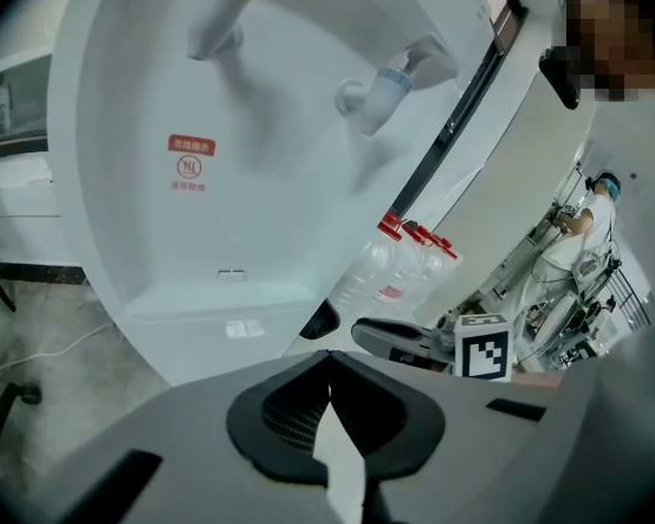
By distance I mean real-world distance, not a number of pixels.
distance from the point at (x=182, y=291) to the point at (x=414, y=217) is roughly 131 cm
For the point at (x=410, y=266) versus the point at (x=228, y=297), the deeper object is the point at (x=410, y=266).
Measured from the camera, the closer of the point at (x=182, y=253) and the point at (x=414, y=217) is the point at (x=182, y=253).
